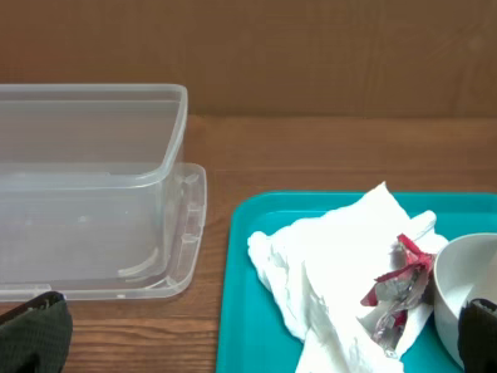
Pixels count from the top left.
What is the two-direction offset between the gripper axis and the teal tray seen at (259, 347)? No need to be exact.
Shift 1 cm left and 15 cm down.
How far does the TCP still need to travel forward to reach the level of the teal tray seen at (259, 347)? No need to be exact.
Around 12 cm forward.
